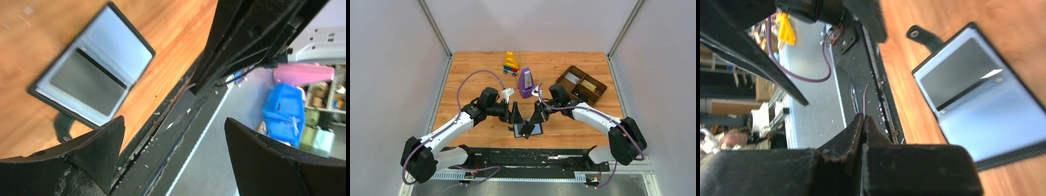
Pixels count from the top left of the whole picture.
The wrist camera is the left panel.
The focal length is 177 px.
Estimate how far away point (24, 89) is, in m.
0.190
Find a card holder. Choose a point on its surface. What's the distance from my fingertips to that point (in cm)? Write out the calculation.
Where the fingertips would meet: pixel (174, 120), depth ≈ 14.9 cm
Card holder: pixel (94, 77), depth ≈ 23.3 cm
Ahead = object depth - fingertip depth = 23.3 - 14.9 = 8.4 cm
Right of the fingertips ≈ -10.7 cm
Down from the fingertips ≈ -4.7 cm
Total distance = √(ahead² + right² + down²) = √(8.4² + (-10.7)² + (-4.7)²) = 14.4 cm
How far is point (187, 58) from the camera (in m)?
0.369
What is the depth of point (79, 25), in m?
0.222
